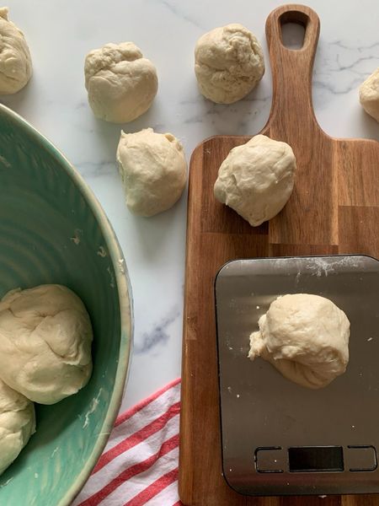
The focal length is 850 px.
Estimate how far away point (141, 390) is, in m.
0.700
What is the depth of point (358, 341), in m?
0.674
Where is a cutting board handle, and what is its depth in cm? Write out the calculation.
Location: (291, 68)
Endpoints: (291, 4), (300, 137)
Apparent span = √((300 - 291)² + (137 - 4)²) = 133 px
Physical span ≈ 11.2 cm
Depth = focal length · physical span / apparent span = 850 · 11.2 / 133 = 71.6 cm
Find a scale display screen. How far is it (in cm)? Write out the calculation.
Location: (316, 459)
Endpoints: (288, 459), (343, 459)
Apparent span = 343 - 288 = 55 px
Physical span ≈ 4.3 cm
Depth = focal length · physical span / apparent span = 850 · 4.3 / 55 = 66.5 cm
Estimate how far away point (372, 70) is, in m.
0.731
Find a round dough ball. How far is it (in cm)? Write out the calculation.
Location: (303, 339)
Endpoints: (259, 319), (348, 359)
Apparent span = √((348 - 259)² + (359 - 319)²) = 98 px
Physical span ≈ 7.4 cm
Depth = focal length · physical span / apparent span = 850 · 7.4 / 98 = 64.2 cm
